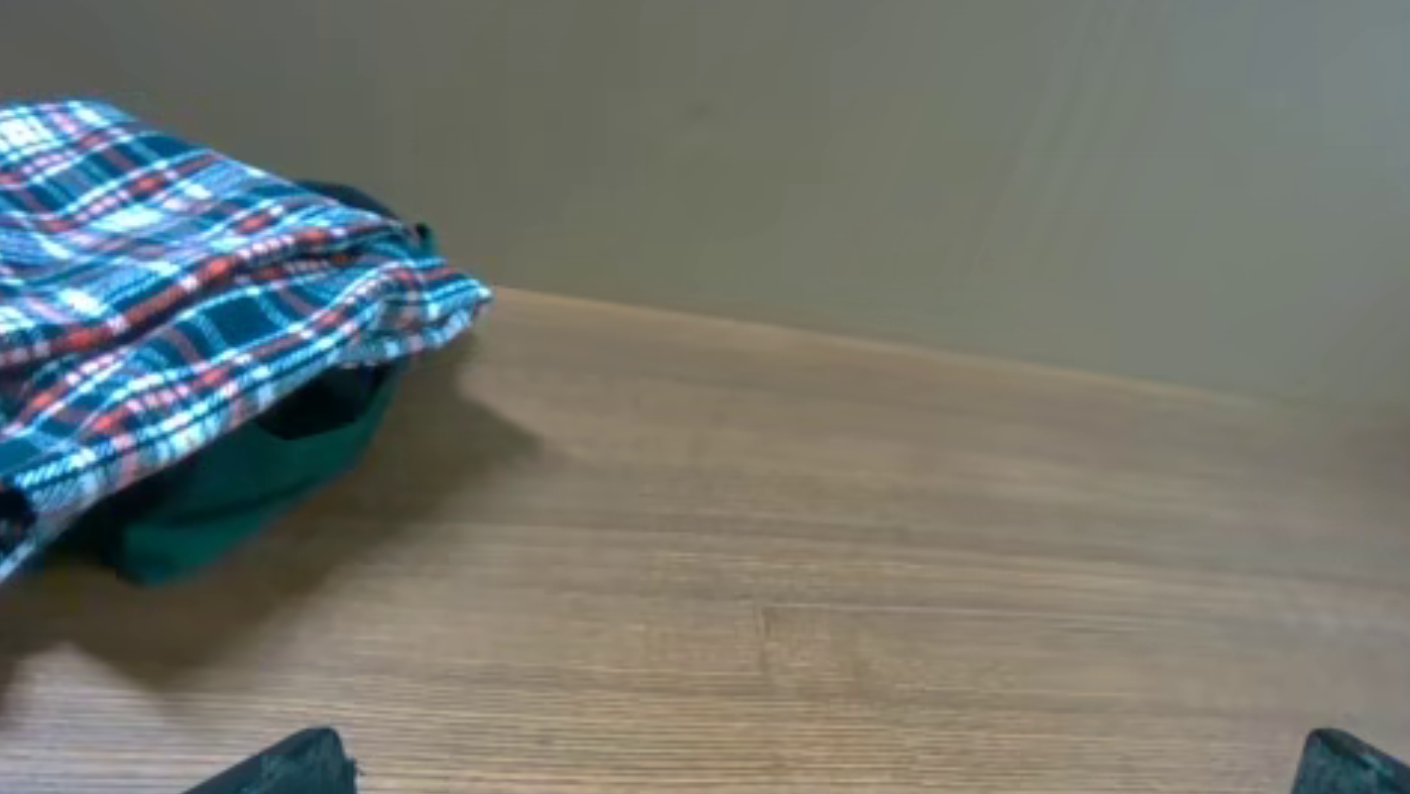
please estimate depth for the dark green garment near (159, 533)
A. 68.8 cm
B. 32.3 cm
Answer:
B
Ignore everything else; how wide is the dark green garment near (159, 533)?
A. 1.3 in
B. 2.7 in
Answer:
A
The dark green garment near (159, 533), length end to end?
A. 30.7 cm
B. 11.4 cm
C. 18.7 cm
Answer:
B
